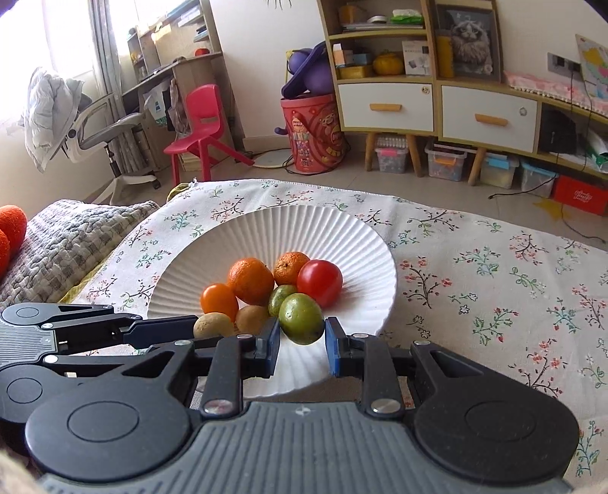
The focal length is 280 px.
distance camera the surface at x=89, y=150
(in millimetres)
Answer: 1185
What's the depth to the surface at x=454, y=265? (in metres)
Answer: 0.253
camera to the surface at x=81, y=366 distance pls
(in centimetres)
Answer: 9.1
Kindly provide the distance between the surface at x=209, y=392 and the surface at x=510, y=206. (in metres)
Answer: 1.130
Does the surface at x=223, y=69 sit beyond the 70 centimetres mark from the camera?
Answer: Yes
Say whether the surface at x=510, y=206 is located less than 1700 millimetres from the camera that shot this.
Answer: Yes
